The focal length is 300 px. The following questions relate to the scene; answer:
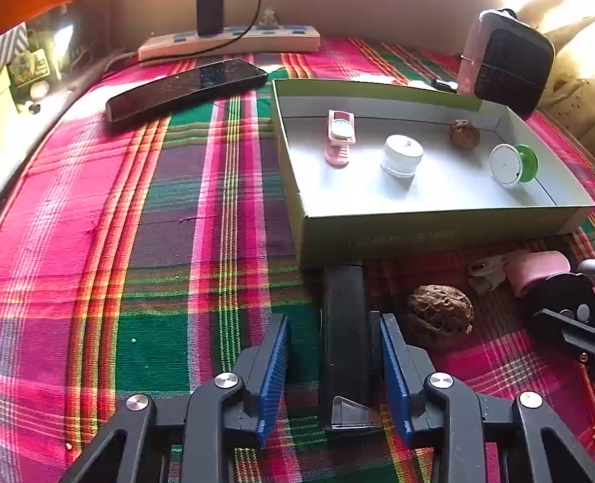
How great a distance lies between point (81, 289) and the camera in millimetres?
132

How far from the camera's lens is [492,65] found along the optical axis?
248 mm

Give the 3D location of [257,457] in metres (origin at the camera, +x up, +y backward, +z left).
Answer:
(-0.082, -0.095, 0.018)

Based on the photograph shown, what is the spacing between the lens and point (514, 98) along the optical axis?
0.268 meters

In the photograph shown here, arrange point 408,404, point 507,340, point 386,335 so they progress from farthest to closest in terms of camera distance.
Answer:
point 507,340 → point 386,335 → point 408,404

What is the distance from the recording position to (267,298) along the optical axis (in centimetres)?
13.8

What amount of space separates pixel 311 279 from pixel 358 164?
96 millimetres

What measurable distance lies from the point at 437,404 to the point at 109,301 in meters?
0.148

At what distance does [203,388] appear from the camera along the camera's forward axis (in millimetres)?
76

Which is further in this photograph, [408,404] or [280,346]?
[280,346]

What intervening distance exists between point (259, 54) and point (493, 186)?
1.059ft

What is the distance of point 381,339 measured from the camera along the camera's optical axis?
10.3 cm

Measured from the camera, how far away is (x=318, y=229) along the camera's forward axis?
12.4 centimetres

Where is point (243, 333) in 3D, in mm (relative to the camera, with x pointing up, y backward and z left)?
(-40, -127, 24)

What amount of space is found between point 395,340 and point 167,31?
608mm

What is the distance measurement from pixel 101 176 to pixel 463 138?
0.286 m

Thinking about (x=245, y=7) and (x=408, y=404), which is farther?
(x=245, y=7)

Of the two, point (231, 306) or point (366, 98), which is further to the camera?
point (366, 98)

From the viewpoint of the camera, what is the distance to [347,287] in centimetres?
11.5

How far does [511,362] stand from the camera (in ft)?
0.388

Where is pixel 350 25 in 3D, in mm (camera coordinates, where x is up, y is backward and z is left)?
(402, -454, -85)

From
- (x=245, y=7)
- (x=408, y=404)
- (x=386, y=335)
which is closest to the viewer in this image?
(x=408, y=404)

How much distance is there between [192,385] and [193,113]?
0.215 m
